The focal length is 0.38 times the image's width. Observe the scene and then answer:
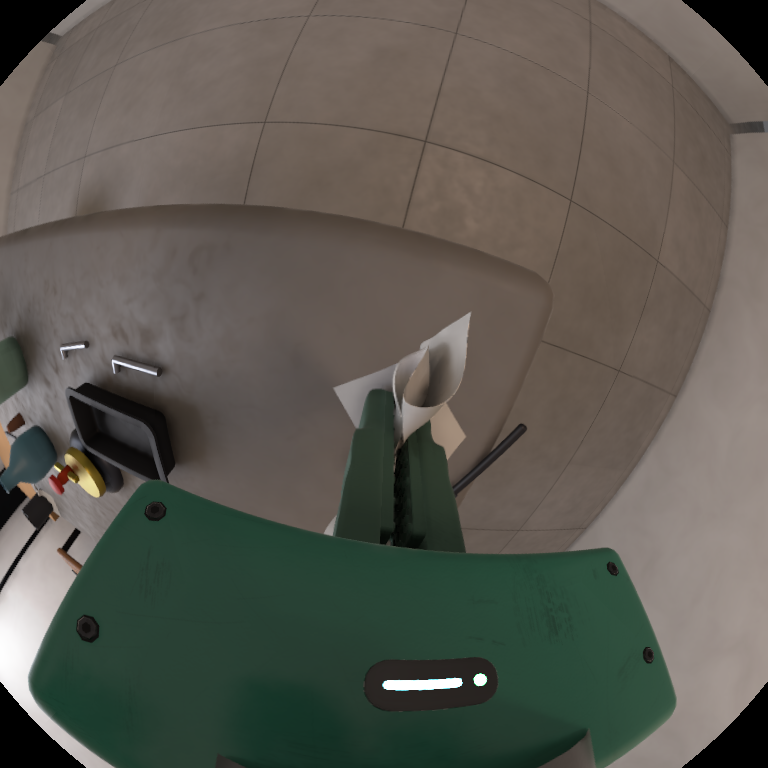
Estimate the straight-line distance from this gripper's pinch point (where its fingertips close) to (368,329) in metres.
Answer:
0.099

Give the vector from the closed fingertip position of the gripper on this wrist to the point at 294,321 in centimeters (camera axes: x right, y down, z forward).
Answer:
(-7.7, -5.6, 8.2)

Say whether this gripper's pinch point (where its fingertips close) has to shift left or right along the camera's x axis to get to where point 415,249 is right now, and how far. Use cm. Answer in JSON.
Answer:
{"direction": "right", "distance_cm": 2.0}

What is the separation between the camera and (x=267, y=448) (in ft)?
0.941

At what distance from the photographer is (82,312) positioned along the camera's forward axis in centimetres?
21.3

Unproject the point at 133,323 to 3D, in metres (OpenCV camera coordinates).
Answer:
(-0.263, -0.064, 0.224)

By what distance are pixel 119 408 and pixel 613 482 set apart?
2161 mm

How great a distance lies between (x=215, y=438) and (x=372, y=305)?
224mm

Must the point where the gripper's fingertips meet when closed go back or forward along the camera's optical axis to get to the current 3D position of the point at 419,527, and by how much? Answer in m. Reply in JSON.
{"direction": "back", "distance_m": 0.081}

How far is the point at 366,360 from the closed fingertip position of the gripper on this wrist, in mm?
101

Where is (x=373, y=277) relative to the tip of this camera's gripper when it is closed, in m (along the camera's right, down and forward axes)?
(-0.012, -0.086, 0.066)

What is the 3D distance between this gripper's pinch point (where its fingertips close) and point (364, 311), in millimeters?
102

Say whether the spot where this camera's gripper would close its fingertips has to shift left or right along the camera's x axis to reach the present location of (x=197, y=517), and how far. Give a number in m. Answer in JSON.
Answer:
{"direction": "left", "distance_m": 0.035}

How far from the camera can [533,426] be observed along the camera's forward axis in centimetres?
116.6

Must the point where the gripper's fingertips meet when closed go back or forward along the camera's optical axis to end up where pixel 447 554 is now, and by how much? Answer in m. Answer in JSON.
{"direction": "back", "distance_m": 0.100}

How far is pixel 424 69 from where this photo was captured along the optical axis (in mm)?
563

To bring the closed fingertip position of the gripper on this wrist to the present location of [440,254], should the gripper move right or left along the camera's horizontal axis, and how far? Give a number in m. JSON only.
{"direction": "right", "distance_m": 0.039}

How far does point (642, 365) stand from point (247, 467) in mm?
1589

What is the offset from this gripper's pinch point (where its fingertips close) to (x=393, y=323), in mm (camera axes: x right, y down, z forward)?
(3, -53, 82)

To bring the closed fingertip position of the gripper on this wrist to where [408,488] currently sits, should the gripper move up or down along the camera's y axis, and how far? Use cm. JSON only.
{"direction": "down", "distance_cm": 2.4}
